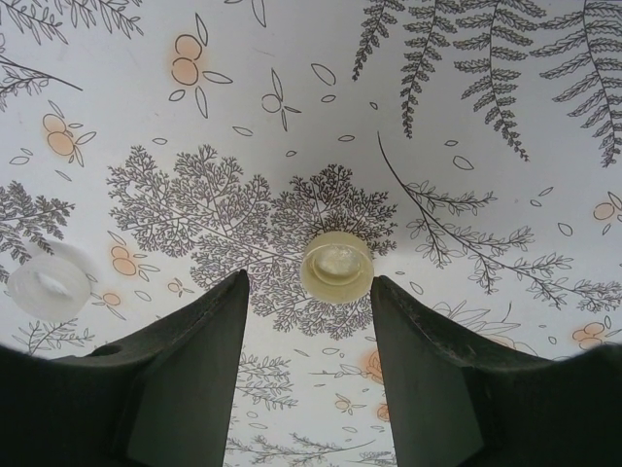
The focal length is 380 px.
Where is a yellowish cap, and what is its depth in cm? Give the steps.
Pixel: (337, 268)
Endpoints: (337, 232), (337, 304)
Apparent span = 304 − 232 = 72 px
Actual span ≈ 3.1 cm
Depth = focal length × actual span ÷ apparent span = 380 × 3.1 ÷ 72 = 16.4 cm
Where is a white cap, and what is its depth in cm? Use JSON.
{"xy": [49, 287], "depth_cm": 17.5}
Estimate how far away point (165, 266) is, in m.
0.177
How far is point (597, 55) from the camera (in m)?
0.119
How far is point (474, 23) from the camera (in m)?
0.117
